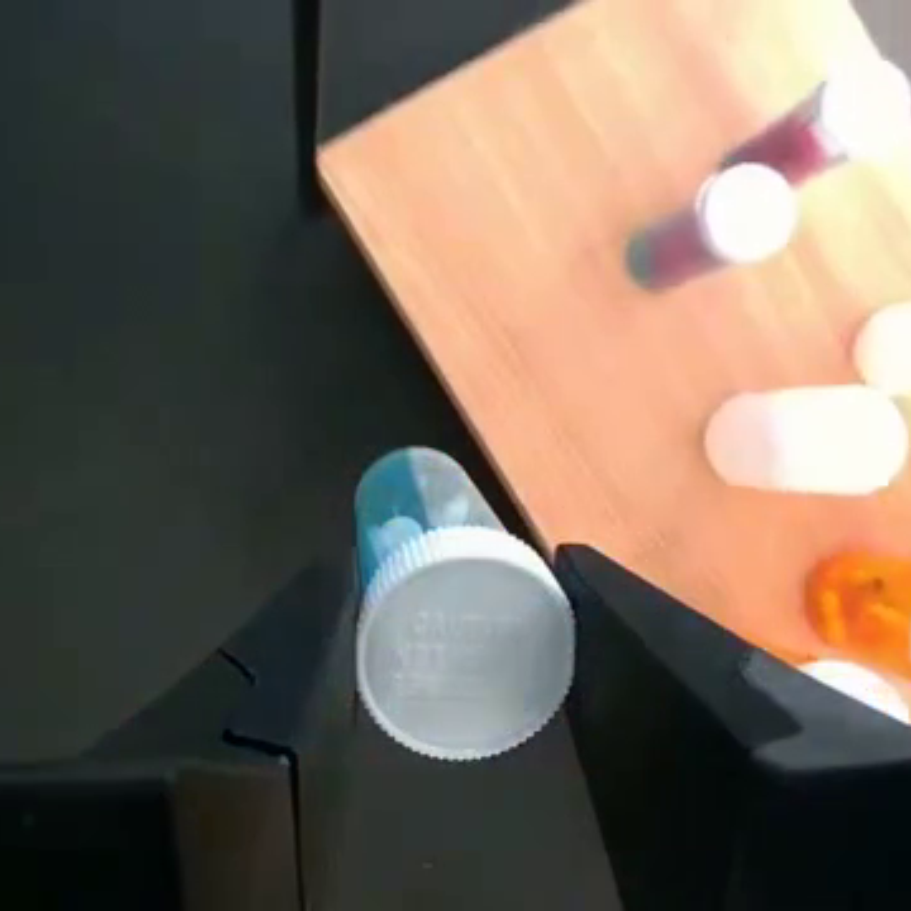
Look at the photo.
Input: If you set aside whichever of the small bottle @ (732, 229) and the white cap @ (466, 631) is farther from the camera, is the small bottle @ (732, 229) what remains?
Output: No
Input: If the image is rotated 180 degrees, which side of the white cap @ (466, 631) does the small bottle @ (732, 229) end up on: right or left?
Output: Left
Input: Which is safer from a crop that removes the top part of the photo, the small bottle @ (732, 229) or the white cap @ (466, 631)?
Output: The white cap
